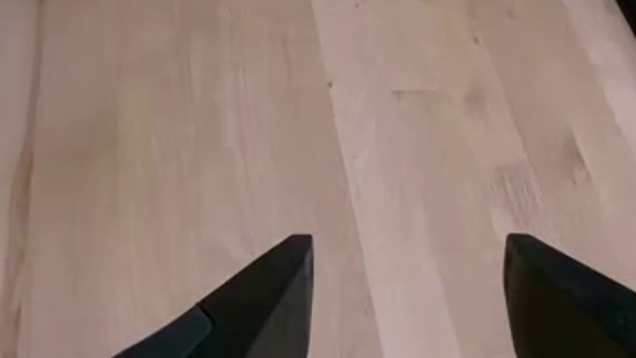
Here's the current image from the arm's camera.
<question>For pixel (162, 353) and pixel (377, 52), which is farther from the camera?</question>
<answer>Pixel (377, 52).</answer>
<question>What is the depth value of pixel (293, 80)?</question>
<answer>Approximately 0.401 m.</answer>
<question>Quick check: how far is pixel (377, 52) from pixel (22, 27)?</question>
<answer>Approximately 0.245 m.</answer>
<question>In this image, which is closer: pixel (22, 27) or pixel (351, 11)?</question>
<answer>Pixel (22, 27).</answer>
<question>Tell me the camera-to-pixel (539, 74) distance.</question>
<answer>Approximately 0.449 m.</answer>
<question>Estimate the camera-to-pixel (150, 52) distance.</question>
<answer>Approximately 0.391 m.</answer>
